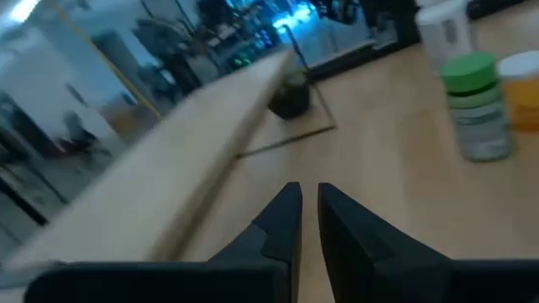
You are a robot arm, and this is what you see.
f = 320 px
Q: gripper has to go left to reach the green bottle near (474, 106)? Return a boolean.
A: False
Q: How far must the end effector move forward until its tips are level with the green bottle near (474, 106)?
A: 172 millimetres.
